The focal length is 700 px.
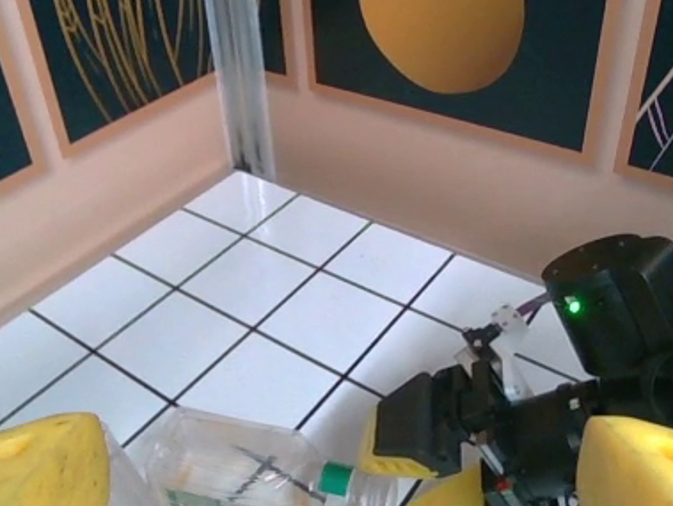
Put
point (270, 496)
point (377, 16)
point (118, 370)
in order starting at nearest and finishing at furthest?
point (270, 496), point (118, 370), point (377, 16)

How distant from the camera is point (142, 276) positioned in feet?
2.316

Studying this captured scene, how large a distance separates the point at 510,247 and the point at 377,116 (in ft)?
0.662

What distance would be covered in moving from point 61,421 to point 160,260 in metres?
0.652

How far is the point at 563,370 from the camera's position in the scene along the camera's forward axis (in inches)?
23.13

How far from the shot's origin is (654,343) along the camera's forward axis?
34.1cm

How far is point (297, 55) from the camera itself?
788 mm

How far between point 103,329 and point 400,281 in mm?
280

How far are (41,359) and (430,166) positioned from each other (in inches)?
16.84

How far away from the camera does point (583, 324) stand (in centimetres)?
35.9

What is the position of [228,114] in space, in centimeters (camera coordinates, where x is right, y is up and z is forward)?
(-13.5, 17.3, 86.4)

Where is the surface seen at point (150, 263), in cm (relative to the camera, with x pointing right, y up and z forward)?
(-19.1, -1.0, 72.1)

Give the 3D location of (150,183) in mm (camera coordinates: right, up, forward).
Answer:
(-214, 80, 802)

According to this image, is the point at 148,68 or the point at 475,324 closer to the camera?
the point at 475,324

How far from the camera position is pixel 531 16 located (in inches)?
23.70

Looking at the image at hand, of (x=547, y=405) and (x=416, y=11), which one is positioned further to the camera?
(x=416, y=11)

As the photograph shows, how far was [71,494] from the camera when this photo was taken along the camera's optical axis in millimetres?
86

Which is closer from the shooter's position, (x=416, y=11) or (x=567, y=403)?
(x=567, y=403)

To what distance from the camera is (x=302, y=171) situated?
88.0cm

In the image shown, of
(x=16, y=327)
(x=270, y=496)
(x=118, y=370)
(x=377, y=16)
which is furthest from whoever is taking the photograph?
(x=377, y=16)

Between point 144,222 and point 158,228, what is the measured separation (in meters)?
0.028

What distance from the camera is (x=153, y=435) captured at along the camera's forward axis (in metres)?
0.555

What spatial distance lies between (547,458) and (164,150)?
569mm
